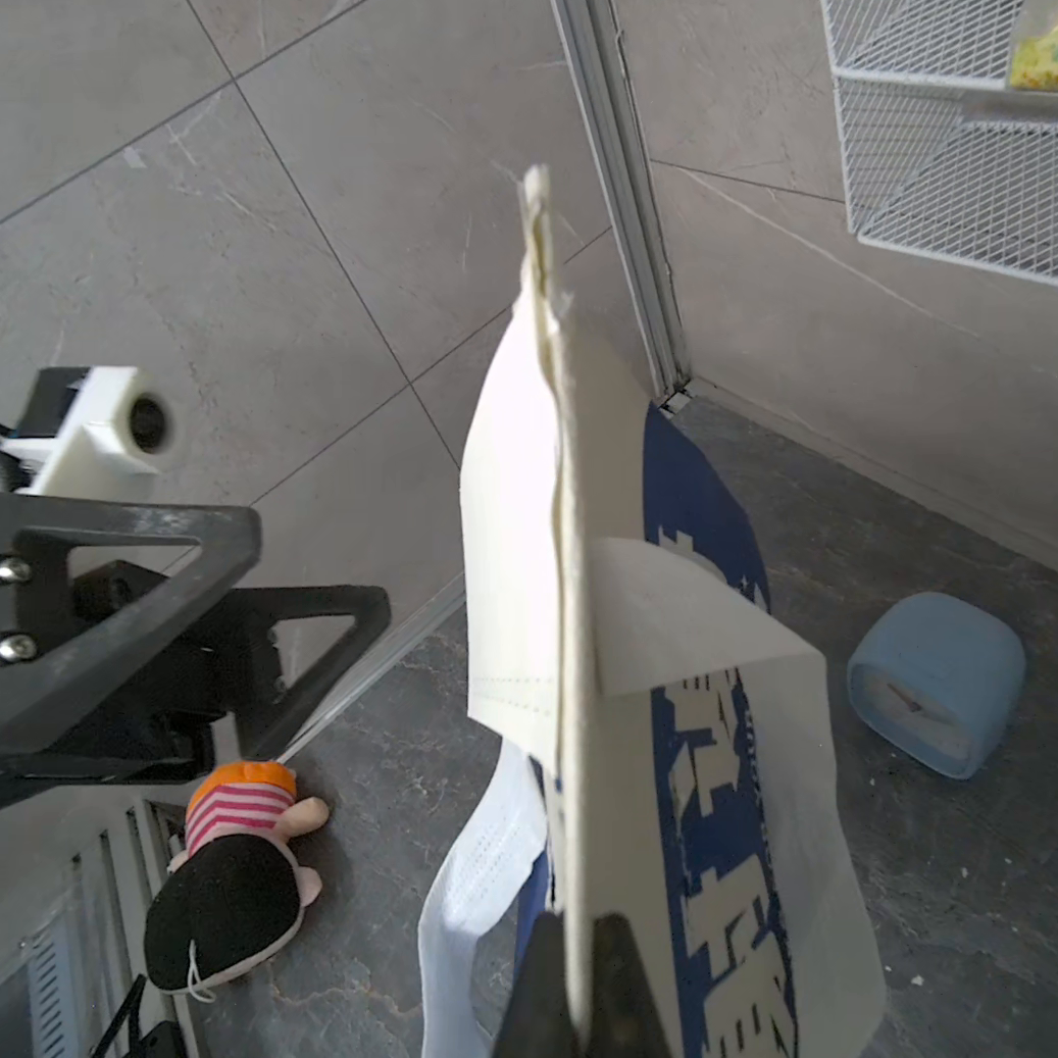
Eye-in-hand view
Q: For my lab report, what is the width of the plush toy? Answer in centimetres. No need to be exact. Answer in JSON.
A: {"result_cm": 10}
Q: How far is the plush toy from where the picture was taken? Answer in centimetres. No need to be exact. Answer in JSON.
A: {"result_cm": 49}
